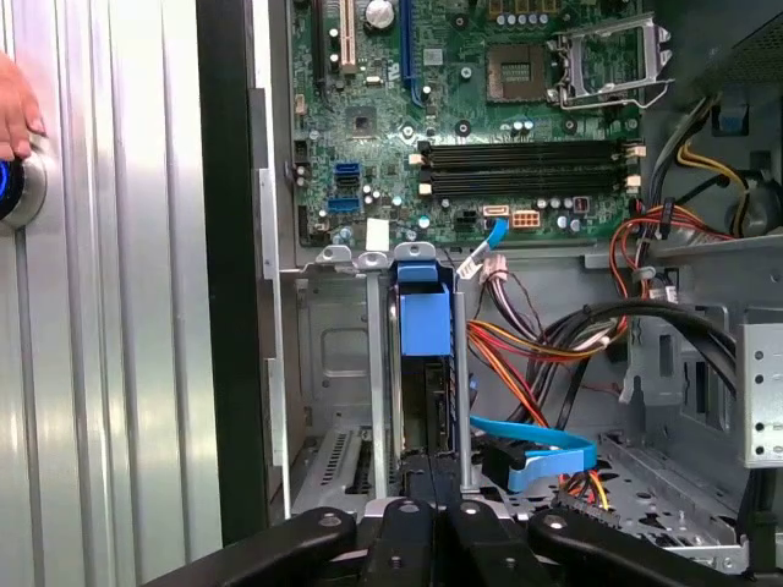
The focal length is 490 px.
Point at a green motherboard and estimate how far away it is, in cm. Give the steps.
Position in the image: (431, 131)
Edge pixels: (294, 123), (640, 123)
Size in the image = 640 - 294 = 346 px
Physical size ≈ 24.2 cm
Depth = focal length * physical size / size in the image = 490 * 24.2 / 346 = 34.3 cm
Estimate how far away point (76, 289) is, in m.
0.363
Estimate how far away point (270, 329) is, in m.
0.197
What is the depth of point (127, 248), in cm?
36.2
